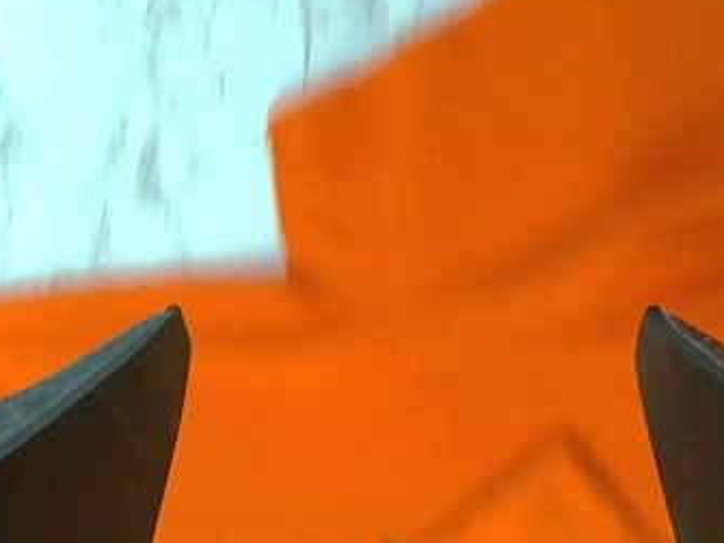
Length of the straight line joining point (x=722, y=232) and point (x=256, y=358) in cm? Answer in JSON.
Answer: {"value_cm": 17.7}
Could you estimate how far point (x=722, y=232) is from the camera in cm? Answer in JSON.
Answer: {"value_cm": 25.4}
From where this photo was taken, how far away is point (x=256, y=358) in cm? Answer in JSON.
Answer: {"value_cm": 33.2}
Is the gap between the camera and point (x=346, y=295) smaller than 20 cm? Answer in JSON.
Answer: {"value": false}
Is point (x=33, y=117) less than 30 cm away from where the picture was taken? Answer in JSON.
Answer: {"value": false}
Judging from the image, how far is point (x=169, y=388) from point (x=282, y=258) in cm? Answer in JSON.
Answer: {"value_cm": 17.7}
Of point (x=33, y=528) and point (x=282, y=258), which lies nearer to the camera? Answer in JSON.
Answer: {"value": "point (x=33, y=528)"}
